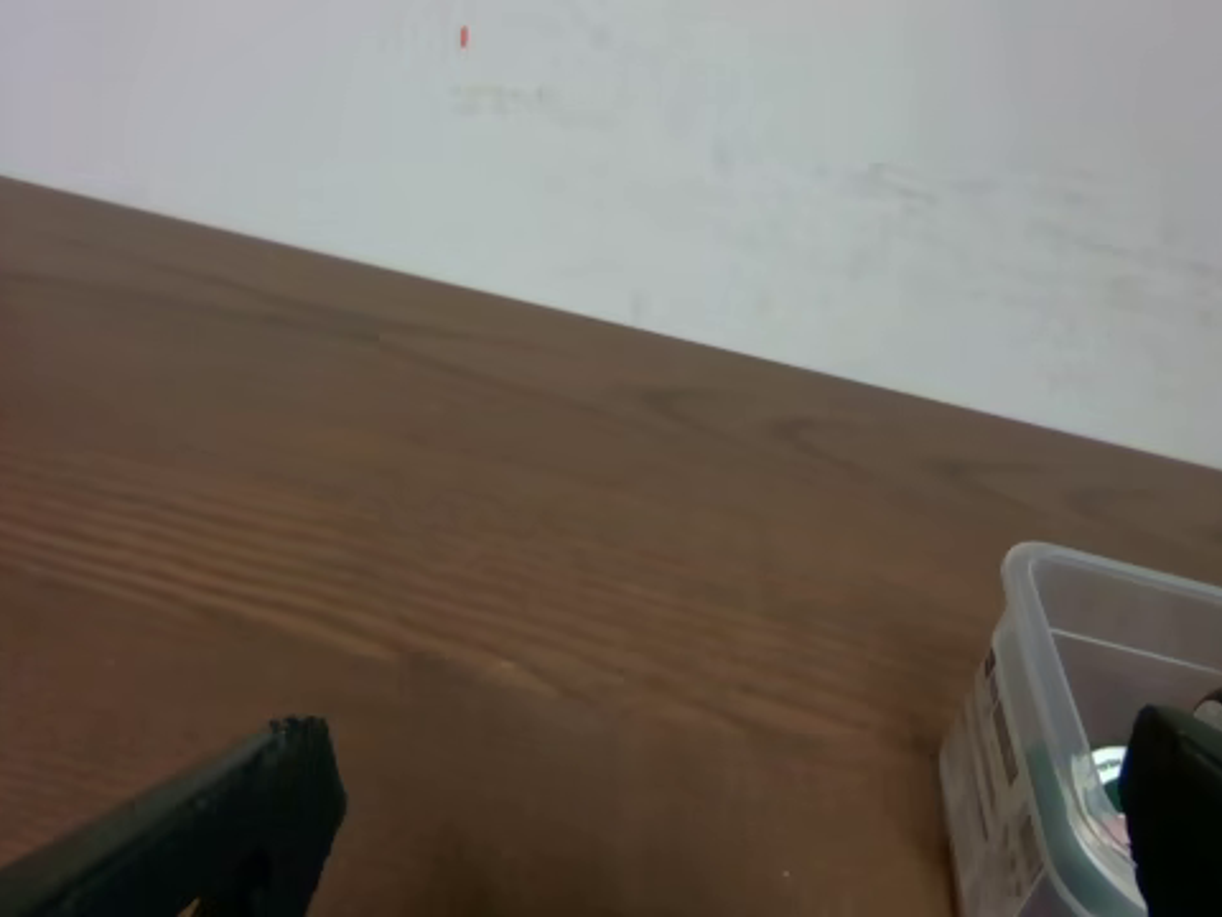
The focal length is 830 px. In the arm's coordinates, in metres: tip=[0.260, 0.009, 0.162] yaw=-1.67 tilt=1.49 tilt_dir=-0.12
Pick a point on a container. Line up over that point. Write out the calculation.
Container: pixel (1121, 638)
Where the gripper would land: below the image
Gap right in the image ≈ 0.177 m
Gap up in the image ≈ 0.159 m
Image right, in the arm's axes = (cos(yaw), sin(yaw)) = (cos(-1.67), sin(-1.67)) = (-0.099, -0.995)
Image up, in the arm's axes = (-sin(yaw), cos(yaw)) = (0.995, -0.099)
Move = gap right * image right + gap up * image up = 0.177 * (-0.099, -0.995) + 0.159 * (0.995, -0.099) = (0.141, -0.192) m
New position = tip + move = (0.260, 0.009) + (0.141, -0.192) = (0.401, -0.183) m
Distance to move = sqrt(0.141^2 + (-0.192)^2) = 0.238 m
Lined up before the move (within 0.02 m)? 0.238 >= 0.02, so no
